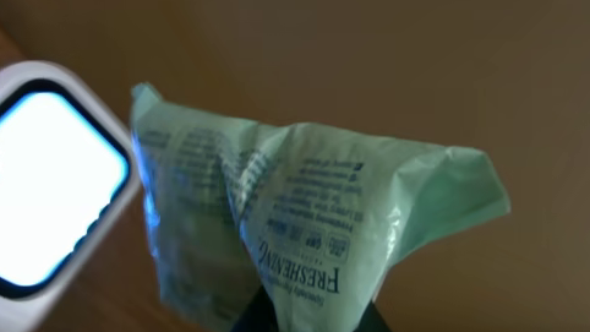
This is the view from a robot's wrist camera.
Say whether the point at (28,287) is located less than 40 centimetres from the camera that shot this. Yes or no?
yes
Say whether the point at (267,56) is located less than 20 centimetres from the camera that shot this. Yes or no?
no
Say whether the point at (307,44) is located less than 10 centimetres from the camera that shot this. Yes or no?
no
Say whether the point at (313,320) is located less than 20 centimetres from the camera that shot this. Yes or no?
yes
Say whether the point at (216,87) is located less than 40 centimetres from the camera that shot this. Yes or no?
yes
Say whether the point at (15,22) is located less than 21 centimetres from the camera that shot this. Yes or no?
no
